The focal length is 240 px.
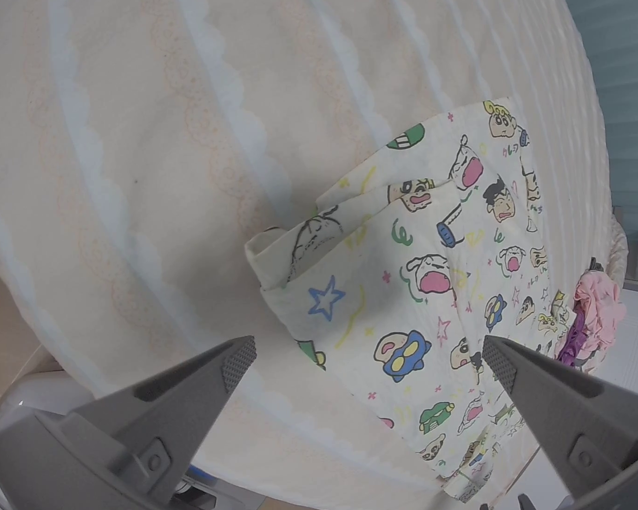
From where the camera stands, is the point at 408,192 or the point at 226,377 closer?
the point at 226,377

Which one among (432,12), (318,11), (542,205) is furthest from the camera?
(542,205)

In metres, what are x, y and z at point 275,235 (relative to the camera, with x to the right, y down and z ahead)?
(-0.022, -0.010, 0.122)

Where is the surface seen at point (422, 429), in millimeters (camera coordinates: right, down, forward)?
(97, 186, 208)

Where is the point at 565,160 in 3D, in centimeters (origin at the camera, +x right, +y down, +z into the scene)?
(44.4, -16.4, 27.1)

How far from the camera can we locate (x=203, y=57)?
0.098 meters

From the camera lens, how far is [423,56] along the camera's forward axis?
0.457 feet

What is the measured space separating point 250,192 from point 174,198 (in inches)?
1.50

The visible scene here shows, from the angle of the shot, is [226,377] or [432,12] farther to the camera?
[432,12]

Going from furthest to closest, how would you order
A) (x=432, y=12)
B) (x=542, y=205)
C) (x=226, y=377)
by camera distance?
(x=542, y=205), (x=432, y=12), (x=226, y=377)

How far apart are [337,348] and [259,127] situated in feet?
0.438

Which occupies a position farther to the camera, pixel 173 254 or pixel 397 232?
pixel 397 232

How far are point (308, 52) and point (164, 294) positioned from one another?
6.11 inches

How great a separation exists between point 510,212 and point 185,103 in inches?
11.33

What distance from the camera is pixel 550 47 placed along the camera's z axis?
0.218m

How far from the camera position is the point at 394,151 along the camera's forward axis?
0.144 m

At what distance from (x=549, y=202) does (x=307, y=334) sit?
386 mm

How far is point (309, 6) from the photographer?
4.18 inches

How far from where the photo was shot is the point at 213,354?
8.1 centimetres

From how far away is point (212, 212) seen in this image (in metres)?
0.118

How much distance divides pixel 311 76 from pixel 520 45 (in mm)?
342

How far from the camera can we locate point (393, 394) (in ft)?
0.585

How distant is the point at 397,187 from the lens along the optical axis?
14.8 centimetres
